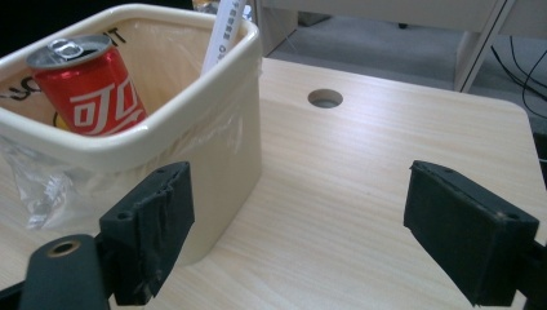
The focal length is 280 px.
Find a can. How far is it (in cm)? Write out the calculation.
Position in the image: (90, 80)
Edge pixels: (52, 103), (126, 67)
Apparent span = √((126 − 52)² + (103 − 67)²) = 82 px
Real span ≈ 5.5 cm
Depth = focal length × real span / apparent span = 280 × 5.5 / 82 = 18.8 cm
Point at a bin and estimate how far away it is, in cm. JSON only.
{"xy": [213, 129], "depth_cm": 18.6}
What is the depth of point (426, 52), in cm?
184.5
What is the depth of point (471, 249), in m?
0.066
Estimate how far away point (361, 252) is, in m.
0.241
